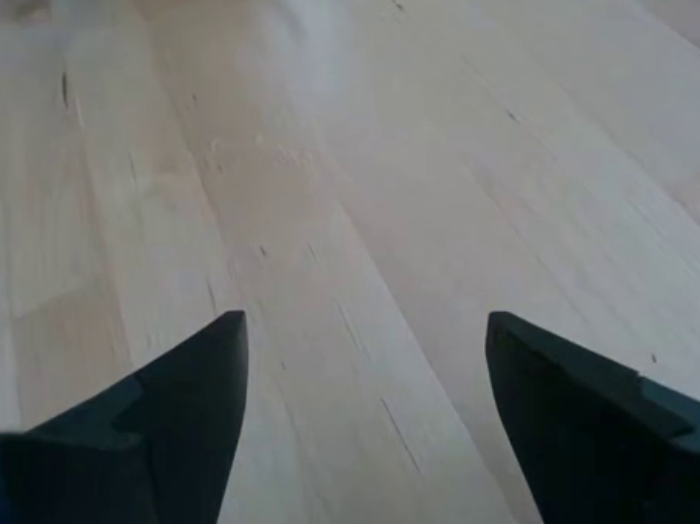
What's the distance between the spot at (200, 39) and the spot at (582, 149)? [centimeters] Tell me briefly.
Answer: The distance of the spot at (200, 39) from the spot at (582, 149) is about 18.4 centimeters.
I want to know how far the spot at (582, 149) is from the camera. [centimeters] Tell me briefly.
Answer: The camera sees the spot at (582, 149) at a depth of 17.8 centimeters.
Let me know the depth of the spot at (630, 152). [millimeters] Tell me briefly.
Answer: From the lens, the spot at (630, 152) is about 174 millimeters away.
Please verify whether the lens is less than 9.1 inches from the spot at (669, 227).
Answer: Yep
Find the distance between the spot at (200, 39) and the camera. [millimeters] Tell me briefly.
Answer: Looking through the camera, the spot at (200, 39) is about 247 millimeters away.
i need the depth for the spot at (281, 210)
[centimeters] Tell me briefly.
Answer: The depth of the spot at (281, 210) is 19.2 centimeters.
